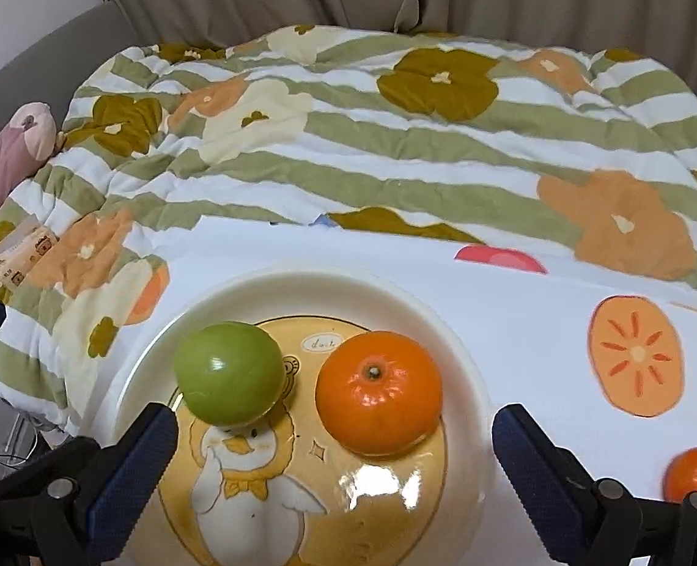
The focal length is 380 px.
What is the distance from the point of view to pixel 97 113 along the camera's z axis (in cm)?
77.5

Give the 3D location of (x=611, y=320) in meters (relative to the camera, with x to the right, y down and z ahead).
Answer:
(0.170, 0.022, 0.198)

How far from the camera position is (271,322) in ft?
0.723

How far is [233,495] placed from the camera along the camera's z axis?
0.166m

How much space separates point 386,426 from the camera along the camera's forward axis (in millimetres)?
145

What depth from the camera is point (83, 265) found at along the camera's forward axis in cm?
56.5

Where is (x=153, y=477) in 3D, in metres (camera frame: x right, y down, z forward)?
(-0.054, 0.054, 0.084)

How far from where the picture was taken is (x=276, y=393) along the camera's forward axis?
0.174 metres

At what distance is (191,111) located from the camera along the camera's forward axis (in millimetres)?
757

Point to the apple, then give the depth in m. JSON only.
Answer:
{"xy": [228, 375], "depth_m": 0.162}

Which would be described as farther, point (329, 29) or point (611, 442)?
point (329, 29)

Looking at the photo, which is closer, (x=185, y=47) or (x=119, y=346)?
(x=119, y=346)

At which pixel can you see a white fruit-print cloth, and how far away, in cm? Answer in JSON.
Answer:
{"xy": [637, 354], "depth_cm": 18.1}

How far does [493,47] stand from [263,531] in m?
1.115

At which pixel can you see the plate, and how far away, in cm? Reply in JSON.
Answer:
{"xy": [466, 372], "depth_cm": 16.3}

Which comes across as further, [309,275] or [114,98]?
[114,98]

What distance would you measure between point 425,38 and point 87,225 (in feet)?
2.957

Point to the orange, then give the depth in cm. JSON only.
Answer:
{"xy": [378, 393], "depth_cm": 14.7}

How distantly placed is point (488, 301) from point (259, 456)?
161 millimetres

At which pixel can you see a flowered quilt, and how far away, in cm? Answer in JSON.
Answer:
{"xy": [392, 140], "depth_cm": 62.2}

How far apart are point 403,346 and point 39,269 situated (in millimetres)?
719

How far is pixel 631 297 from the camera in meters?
0.204
